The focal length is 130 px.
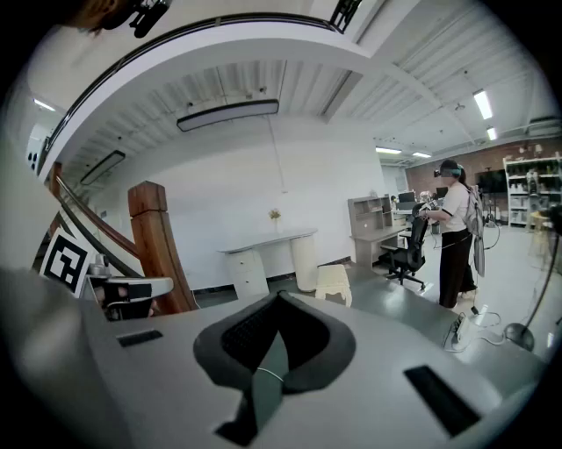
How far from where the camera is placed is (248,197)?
1750 millimetres

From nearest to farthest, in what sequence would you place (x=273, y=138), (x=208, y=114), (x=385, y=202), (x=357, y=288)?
1. (x=208, y=114)
2. (x=357, y=288)
3. (x=273, y=138)
4. (x=385, y=202)

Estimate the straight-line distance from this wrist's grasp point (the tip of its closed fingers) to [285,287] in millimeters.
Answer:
1751

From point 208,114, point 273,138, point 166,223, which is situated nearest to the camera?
point 166,223

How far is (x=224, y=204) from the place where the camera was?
171.3 centimetres

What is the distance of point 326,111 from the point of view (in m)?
1.687

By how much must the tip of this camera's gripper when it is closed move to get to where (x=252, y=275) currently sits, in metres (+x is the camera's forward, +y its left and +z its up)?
(1.217, 0.291, -0.464)

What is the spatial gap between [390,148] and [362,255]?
2826 mm

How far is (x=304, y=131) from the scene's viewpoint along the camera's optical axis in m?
1.772

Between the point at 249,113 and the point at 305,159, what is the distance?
97.4 centimetres

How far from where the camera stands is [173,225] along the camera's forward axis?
163.3 cm

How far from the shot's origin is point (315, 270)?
4.863 feet

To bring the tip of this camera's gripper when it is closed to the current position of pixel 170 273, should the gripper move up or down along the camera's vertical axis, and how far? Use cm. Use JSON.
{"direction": "down", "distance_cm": 17.6}

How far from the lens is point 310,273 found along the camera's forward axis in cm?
145.2

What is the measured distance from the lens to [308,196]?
6.094 ft

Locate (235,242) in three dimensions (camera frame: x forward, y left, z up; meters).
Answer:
(1.770, 0.625, -0.220)

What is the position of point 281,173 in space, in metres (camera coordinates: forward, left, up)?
(1.783, -0.007, 0.753)

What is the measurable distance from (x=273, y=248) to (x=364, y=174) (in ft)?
6.434

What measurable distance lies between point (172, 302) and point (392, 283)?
75.97 inches

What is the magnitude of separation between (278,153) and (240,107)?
82.7 centimetres

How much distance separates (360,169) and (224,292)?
114.65 inches

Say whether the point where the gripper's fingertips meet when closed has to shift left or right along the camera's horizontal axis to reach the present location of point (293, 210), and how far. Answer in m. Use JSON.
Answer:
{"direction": "right", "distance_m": 0.187}

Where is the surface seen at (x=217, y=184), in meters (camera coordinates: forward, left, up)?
(1.680, 0.878, 0.582)

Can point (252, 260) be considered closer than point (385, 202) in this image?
Yes

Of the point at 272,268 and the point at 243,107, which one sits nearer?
the point at 243,107

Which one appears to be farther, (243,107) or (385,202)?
(385,202)

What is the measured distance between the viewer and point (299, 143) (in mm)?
1780
